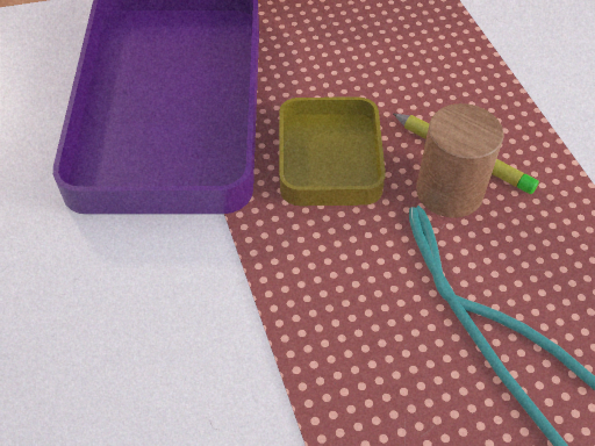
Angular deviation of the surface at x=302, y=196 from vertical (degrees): 0°
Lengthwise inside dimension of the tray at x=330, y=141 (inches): 3.0 inches
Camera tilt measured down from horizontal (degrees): 54°
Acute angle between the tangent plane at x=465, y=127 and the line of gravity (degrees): 90°
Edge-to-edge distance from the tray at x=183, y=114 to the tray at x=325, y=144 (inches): 0.7 inches
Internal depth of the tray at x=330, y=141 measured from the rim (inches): 0.6 inches
